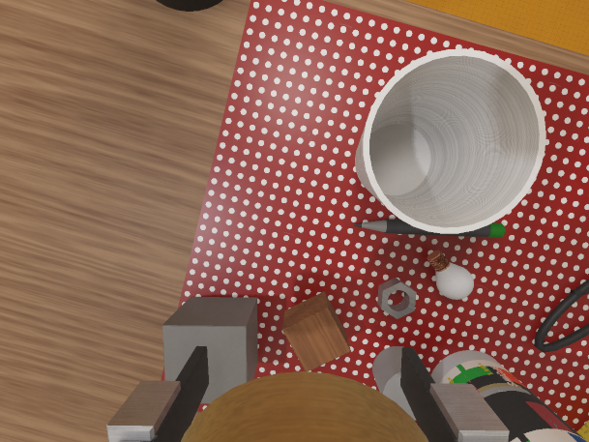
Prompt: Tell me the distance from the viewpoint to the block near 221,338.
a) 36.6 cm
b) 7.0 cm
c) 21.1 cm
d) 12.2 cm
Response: c) 21.1 cm

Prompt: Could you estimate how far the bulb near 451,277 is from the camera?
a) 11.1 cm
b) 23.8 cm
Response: b) 23.8 cm

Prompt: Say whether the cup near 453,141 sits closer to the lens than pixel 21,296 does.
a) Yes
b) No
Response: a) Yes

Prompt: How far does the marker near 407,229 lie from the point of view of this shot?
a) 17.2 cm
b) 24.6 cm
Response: b) 24.6 cm

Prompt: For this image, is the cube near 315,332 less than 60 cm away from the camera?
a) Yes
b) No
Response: a) Yes

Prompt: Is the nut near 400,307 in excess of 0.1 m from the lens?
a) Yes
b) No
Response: a) Yes

